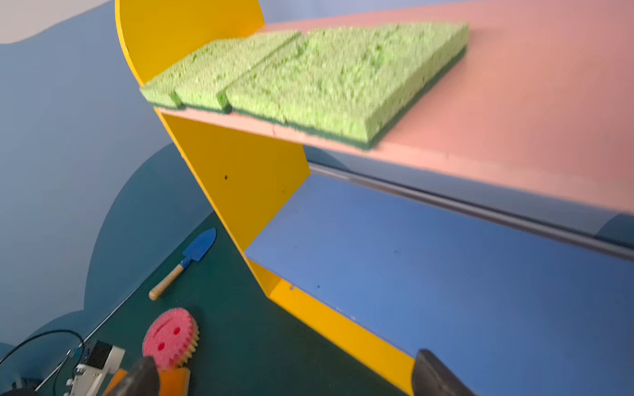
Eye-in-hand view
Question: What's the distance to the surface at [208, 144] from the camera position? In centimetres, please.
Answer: I'd say 40.2 cm.

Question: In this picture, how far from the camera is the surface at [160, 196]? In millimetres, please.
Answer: 768 mm, roughly.

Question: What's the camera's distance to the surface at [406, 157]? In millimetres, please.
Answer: Maybe 179 mm.

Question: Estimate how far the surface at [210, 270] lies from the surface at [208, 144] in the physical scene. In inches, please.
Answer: They're about 15.1 in apart.

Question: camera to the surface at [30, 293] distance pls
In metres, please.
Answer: 0.593 m, roughly.

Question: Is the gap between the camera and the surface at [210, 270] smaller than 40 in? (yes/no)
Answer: yes

